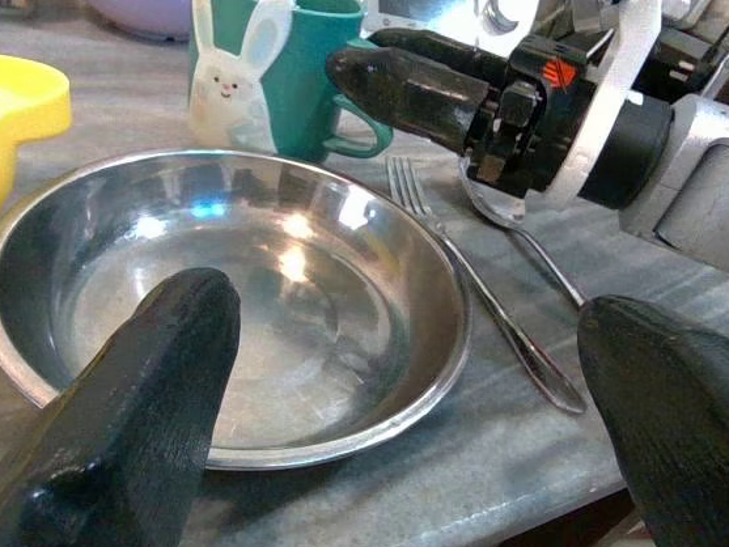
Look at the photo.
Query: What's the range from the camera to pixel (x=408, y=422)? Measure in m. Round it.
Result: I'd estimate 0.16 metres.
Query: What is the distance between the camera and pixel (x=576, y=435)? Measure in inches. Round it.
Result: 8 inches or so.
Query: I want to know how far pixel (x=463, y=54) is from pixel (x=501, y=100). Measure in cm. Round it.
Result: Somewhere around 5 centimetres.
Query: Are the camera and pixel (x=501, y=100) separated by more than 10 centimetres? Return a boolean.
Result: True
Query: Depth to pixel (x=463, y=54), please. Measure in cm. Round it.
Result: The camera is 23 centimetres from pixel (x=463, y=54).
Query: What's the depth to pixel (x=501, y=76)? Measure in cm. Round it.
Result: It's 22 centimetres away.
